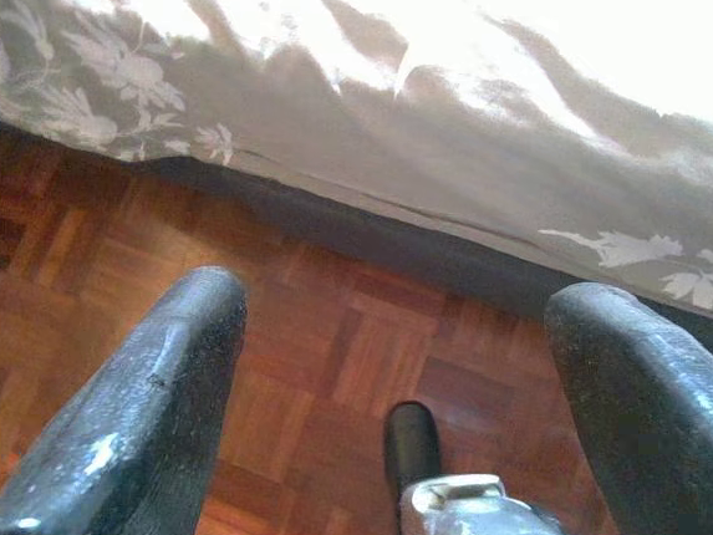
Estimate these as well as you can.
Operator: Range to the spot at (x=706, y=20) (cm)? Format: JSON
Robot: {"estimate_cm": 28}
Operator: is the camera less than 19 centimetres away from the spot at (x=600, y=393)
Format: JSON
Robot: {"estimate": true}
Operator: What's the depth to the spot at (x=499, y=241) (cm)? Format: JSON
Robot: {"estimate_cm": 43}
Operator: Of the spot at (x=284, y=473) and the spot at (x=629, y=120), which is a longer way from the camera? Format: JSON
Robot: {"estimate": "spot at (x=284, y=473)"}
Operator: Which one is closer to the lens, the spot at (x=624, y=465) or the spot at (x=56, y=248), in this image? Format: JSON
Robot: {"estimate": "spot at (x=624, y=465)"}
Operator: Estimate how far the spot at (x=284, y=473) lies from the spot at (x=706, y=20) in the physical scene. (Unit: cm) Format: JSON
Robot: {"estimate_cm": 65}
